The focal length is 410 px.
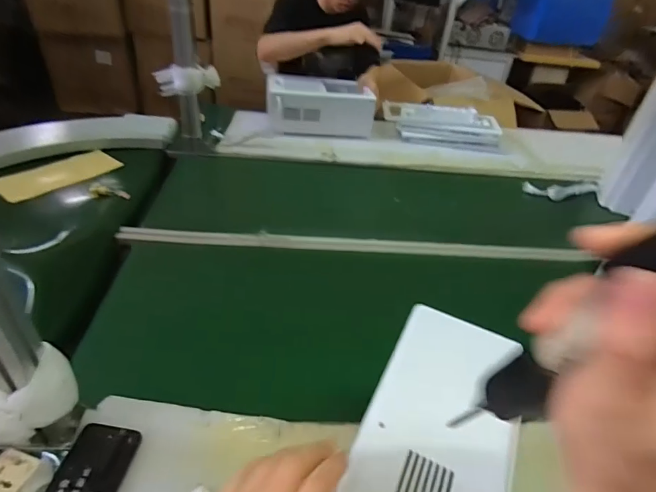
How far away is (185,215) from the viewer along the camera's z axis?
4.051ft

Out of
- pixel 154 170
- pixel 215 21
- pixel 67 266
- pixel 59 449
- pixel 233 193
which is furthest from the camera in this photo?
pixel 215 21

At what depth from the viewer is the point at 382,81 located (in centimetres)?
173.9

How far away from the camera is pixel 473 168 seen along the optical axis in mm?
1355

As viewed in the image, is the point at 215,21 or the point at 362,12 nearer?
the point at 362,12

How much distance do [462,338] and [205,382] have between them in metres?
0.48

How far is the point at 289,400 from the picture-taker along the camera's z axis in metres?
0.77

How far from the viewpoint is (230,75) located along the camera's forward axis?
83.88 inches

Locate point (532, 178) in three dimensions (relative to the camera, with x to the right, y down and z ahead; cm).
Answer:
(64.6, -21.3, 129.4)

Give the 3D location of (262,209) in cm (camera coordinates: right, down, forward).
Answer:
(-21.5, -12.1, 134.7)

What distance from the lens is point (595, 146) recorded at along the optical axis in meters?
1.42

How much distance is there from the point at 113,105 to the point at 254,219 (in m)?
1.36

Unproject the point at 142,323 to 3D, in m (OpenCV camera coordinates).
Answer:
(-0.318, 0.133, 0.704)

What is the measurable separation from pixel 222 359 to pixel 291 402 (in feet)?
0.50

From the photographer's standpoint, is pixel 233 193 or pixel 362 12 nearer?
pixel 233 193

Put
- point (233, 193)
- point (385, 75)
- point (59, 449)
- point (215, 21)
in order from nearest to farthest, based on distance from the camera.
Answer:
1. point (59, 449)
2. point (233, 193)
3. point (385, 75)
4. point (215, 21)

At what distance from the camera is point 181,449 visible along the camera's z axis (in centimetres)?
52.6

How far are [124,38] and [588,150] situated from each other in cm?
209.1

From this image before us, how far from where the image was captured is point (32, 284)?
27.58 inches

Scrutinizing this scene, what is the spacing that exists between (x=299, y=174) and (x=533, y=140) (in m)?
0.90

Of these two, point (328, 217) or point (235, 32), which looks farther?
point (235, 32)

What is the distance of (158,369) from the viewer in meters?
0.69

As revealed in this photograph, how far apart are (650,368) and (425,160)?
4.178 ft
